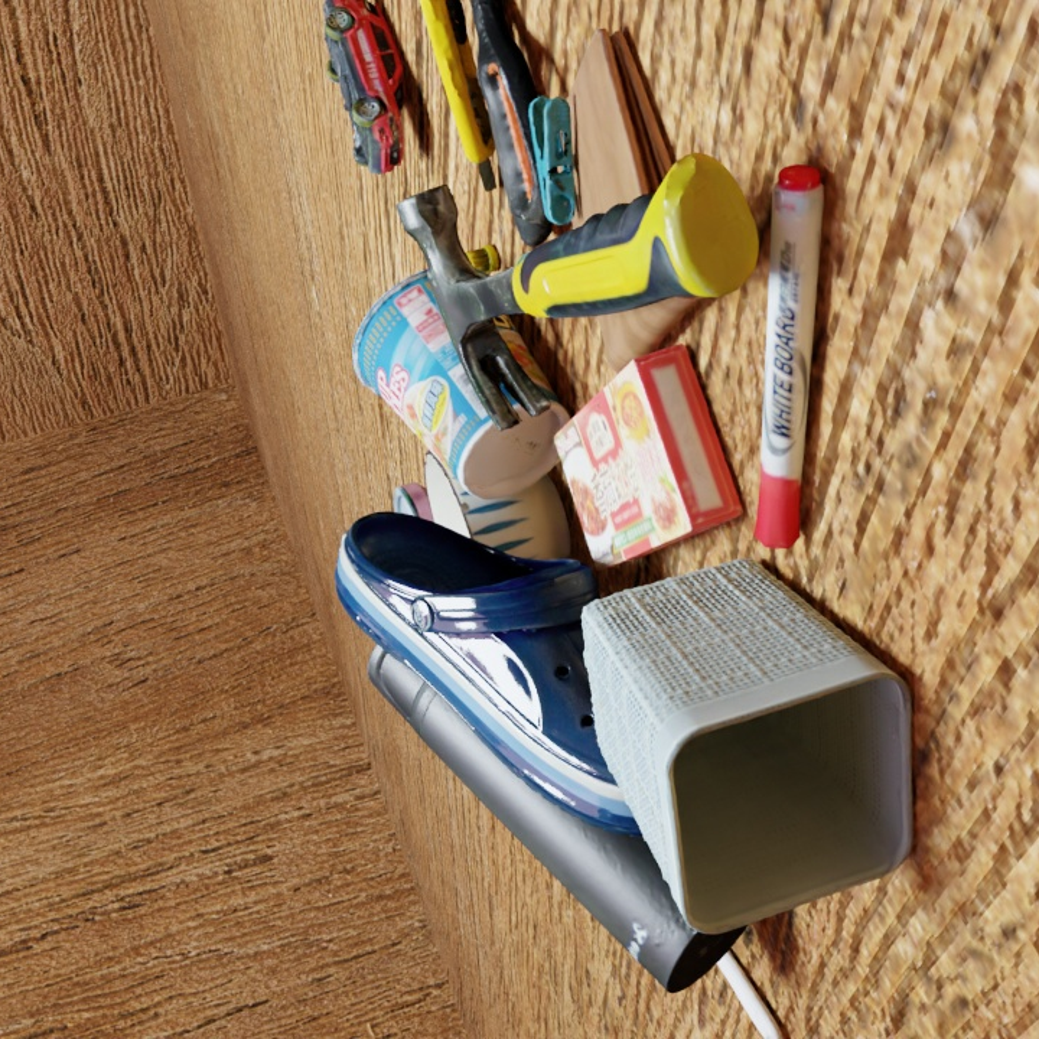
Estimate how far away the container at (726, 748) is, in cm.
50.1
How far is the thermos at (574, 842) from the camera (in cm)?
71.0
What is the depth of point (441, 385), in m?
0.697
